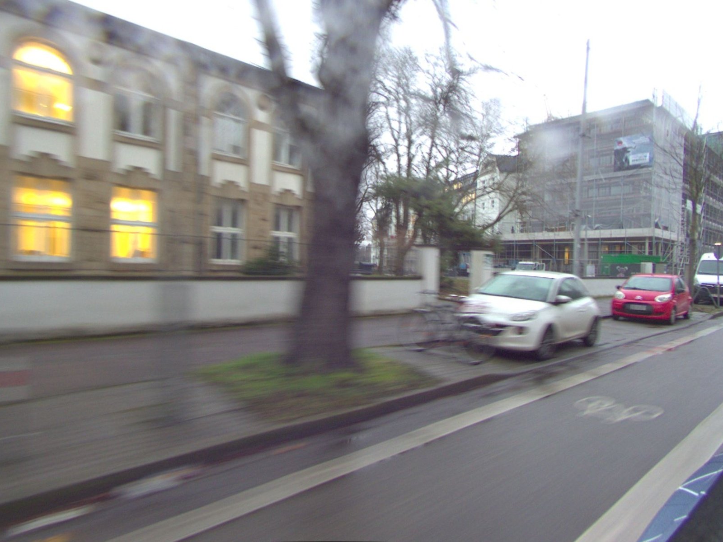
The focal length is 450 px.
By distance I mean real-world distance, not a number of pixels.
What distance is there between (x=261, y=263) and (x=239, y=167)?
724 cm

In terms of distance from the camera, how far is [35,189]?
40.0ft

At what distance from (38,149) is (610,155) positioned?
199 ft

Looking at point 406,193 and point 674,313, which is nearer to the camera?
point 674,313

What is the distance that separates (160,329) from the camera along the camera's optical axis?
26.0 ft

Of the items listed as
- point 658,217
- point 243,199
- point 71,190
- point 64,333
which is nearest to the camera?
point 64,333

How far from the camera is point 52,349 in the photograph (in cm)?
654

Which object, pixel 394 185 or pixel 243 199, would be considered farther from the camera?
pixel 394 185

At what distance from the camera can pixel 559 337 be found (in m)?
8.27

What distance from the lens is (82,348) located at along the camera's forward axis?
6486 millimetres

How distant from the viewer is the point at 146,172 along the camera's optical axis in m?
13.3

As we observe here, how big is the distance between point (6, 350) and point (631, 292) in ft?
51.8

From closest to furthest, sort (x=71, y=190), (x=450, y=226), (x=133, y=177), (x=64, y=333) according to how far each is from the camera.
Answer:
1. (x=64, y=333)
2. (x=71, y=190)
3. (x=133, y=177)
4. (x=450, y=226)

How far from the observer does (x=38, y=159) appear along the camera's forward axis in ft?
37.3

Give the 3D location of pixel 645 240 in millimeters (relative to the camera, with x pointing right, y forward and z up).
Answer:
(34352, 56791, 3605)

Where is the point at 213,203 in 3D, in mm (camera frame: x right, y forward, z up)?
(-5131, 15156, 2244)

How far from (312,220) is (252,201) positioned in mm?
11330

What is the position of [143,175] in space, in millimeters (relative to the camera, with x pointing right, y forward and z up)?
(-6668, 13252, 2806)

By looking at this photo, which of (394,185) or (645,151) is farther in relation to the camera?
(645,151)

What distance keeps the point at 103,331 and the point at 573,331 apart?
8.46 meters

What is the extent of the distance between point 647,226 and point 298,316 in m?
55.5

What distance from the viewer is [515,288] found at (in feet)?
32.8

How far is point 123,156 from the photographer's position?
511 inches
